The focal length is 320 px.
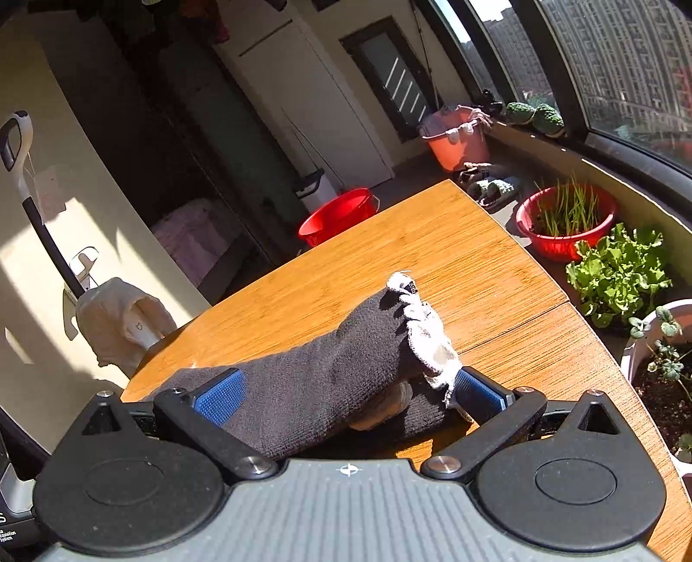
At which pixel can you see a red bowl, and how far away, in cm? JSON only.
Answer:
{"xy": [567, 223], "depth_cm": 82.3}

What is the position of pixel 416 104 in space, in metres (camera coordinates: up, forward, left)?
(1.523, 2.193, -0.526)

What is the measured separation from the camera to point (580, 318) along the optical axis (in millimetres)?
147

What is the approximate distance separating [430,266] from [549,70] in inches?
49.66

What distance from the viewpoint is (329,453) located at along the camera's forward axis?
0.153 meters

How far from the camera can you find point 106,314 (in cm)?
49.2

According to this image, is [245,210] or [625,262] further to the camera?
[245,210]

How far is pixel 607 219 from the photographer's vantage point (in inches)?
27.95

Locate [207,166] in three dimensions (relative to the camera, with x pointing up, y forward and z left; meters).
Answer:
(0.672, 1.453, 0.723)

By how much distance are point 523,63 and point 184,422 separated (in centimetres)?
193.2

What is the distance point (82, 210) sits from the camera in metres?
0.712

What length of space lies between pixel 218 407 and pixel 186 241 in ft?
6.963

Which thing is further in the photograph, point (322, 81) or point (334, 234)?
point (322, 81)

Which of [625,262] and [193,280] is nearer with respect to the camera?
[625,262]

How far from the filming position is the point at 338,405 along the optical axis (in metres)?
0.141

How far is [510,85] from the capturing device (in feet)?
4.658

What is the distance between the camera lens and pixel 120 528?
32 millimetres

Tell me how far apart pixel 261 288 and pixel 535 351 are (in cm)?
36.3
